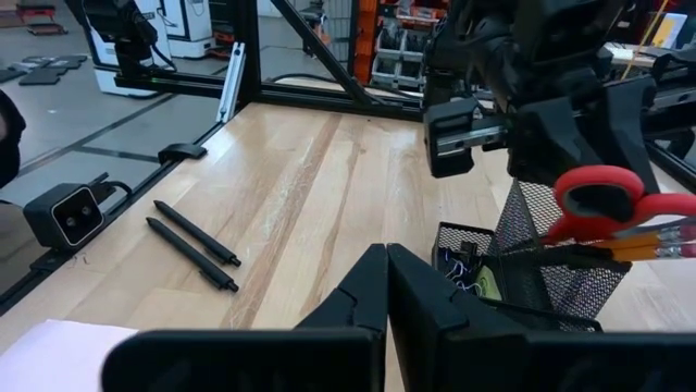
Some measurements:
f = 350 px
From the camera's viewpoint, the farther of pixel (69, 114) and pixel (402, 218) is pixel (69, 114).
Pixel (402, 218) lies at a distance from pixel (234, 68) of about 17 in.
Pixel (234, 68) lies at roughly 24 in from the camera.
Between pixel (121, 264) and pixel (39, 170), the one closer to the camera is pixel (121, 264).
